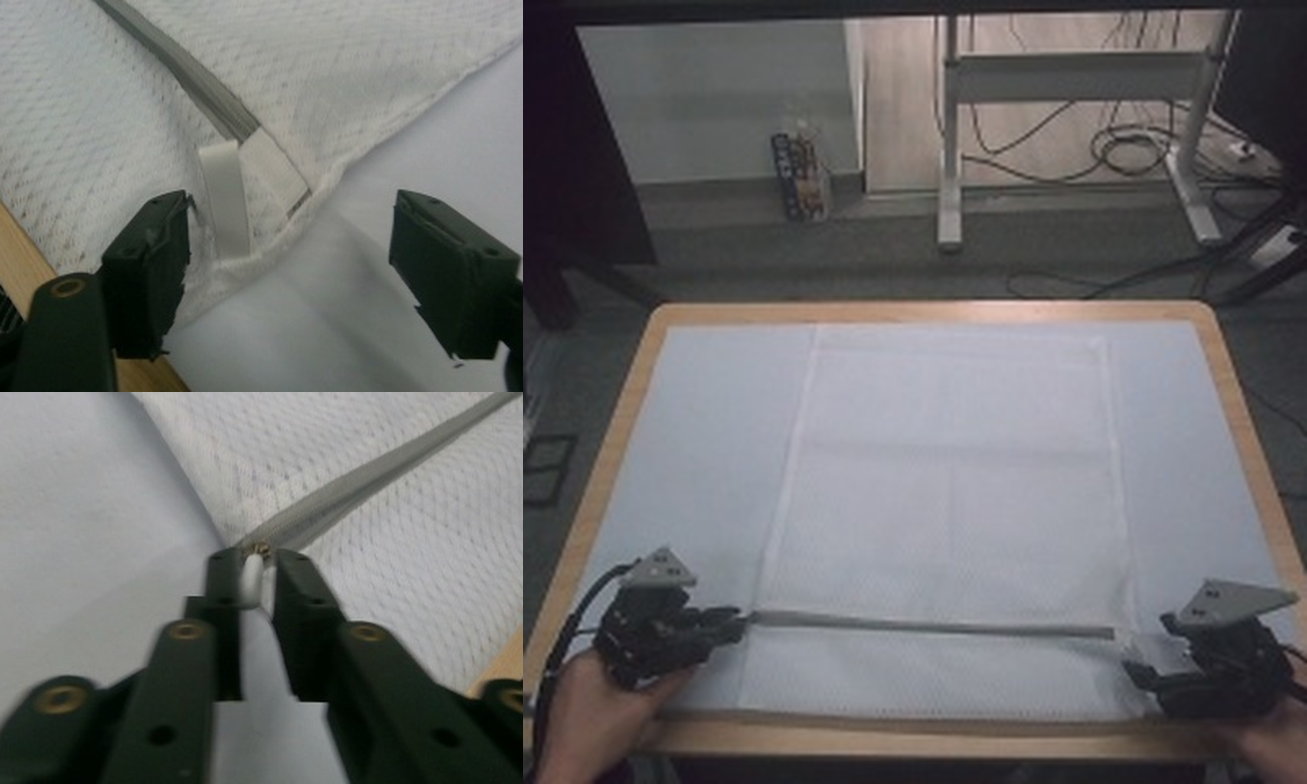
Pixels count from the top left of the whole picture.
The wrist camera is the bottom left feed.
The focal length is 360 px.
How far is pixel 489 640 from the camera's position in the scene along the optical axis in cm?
16.1

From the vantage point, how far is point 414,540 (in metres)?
0.170

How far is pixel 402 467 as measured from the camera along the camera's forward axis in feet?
0.595

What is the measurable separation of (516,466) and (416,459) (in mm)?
63

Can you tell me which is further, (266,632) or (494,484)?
(494,484)

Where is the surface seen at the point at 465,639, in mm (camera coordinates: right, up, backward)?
(85, -22, -157)

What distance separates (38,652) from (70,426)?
0.088 metres

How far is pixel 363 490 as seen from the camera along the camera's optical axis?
0.554 ft

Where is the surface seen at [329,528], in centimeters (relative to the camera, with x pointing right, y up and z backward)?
(2.9, 2.6, -15.7)

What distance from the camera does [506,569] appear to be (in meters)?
0.180

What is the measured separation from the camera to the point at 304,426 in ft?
0.527

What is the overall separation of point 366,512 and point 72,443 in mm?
128

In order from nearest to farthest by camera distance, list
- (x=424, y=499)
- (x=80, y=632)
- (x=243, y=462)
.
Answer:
(x=80, y=632) < (x=243, y=462) < (x=424, y=499)

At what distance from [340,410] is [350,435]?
1.5 cm

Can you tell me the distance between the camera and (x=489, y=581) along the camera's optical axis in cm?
17.5

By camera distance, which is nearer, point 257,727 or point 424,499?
point 257,727

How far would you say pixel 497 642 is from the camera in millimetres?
162
